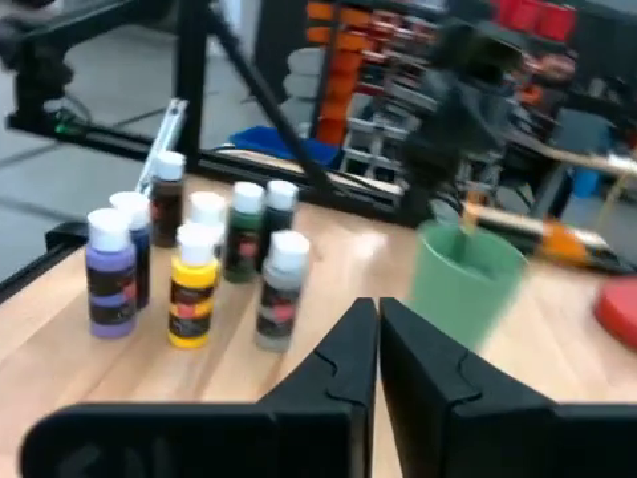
the yellow bottle at <193, 260> width (real) ... 3 cm.
the cup at <455, 296> depth ... 32 cm.
